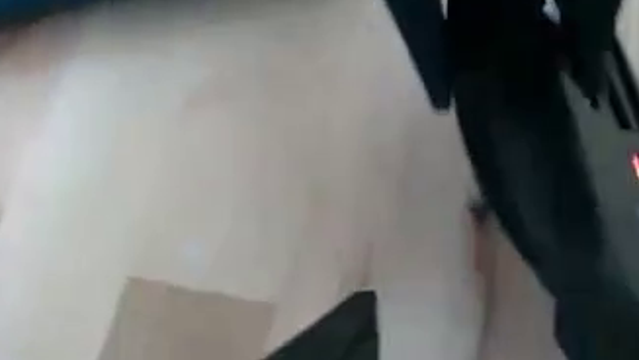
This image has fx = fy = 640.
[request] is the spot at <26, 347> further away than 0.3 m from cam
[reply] no
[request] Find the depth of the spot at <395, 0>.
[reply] The range from the camera to the spot at <395, 0> is 0.127 m.
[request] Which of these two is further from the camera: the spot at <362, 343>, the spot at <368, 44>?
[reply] Of the spot at <362, 343> and the spot at <368, 44>, the one sitting further away is the spot at <368, 44>.
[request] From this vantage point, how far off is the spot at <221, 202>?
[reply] The camera's distance to the spot at <221, 202> comes out to 0.184 m.
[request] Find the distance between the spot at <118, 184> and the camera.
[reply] The spot at <118, 184> appears at a camera distance of 0.193 m.
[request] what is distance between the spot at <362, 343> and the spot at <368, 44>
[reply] Straight-line distance, the spot at <362, 343> to the spot at <368, 44>: 0.126 m.
